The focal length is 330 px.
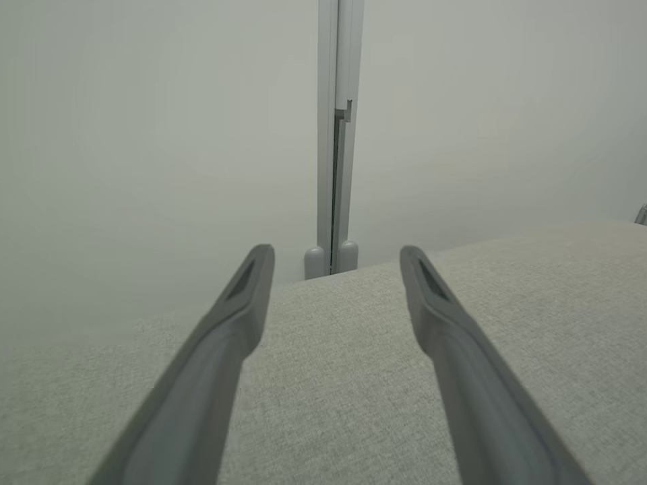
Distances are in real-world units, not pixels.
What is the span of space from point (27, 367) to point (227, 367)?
0.869ft

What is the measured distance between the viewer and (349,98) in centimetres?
51.9

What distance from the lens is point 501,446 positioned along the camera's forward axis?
0.05 meters

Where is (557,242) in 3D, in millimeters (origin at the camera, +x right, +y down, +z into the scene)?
(301, 1, 401)

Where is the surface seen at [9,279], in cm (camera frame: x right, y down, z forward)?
(-44.6, 5.3, 48.0)

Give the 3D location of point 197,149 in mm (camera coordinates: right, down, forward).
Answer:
(-182, -134, 483)

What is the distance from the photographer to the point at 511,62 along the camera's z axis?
1.877ft

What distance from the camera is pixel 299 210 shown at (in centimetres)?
58.0

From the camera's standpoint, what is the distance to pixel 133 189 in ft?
1.57

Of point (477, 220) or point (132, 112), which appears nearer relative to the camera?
point (132, 112)

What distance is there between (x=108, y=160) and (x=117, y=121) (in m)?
0.06

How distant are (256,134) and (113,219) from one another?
24.1 cm

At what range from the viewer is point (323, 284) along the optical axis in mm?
330

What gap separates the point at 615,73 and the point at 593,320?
2.413 feet

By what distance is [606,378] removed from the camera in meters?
0.20

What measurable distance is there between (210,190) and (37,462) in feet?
1.29

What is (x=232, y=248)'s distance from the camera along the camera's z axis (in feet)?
1.87

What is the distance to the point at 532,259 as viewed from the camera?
1.172ft

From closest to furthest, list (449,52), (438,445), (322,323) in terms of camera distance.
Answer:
(438,445), (322,323), (449,52)

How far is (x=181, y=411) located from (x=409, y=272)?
0.06m

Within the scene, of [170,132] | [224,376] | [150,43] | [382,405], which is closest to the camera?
[224,376]

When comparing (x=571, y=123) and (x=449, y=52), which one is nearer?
(x=449, y=52)

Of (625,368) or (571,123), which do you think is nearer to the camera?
(625,368)
